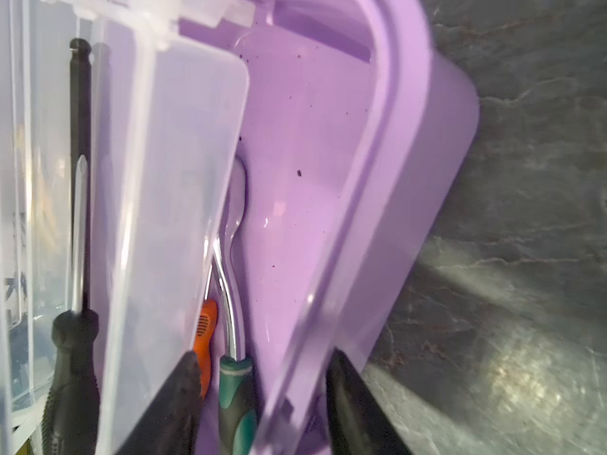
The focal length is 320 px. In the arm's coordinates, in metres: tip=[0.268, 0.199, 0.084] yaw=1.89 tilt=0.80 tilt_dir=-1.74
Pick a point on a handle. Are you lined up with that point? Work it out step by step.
Handle: at (236, 371)
Where the gripper would land if lowered straight down: (266, 369)
Gap right in the picture ≈ -0.062 m
Gap up in the picture ≈ -0.053 m
Picture right, in the arm's axes = (cos(yaw), sin(yaw)) = (cos(1.89), sin(1.89)) = (-0.314, 0.949)
Picture up, in the arm's axes = (-sin(yaw), cos(yaw)) = (-0.949, -0.314)
Move = gap right × picture right + gap up × picture up = -0.062 × (-0.314, 0.949) + (-0.053) × (-0.949, -0.314) = (0.070, -0.042) m
Target = tip + move = (0.268, 0.199) + (0.070, -0.042) = (0.338, 0.157) m
Length of the move = √(0.070² + (-0.042)²) = 0.082 m
Lined up (within 0.02 m)? 0.082 ≥ 0.02, so no
